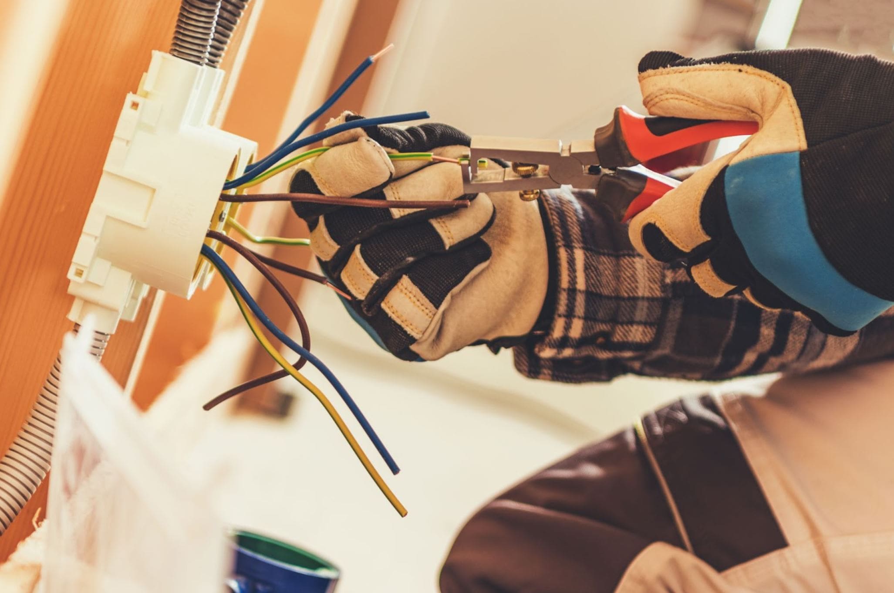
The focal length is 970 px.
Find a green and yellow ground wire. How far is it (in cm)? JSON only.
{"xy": [317, 395], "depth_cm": 38.2}
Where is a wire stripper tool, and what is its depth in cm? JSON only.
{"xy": [595, 159], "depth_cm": 40.6}
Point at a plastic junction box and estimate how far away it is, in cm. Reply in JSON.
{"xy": [156, 196], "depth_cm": 36.5}
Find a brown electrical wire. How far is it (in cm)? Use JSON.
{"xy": [346, 200], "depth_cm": 39.3}
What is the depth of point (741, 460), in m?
0.505
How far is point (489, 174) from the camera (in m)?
0.410
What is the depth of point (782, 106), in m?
0.378
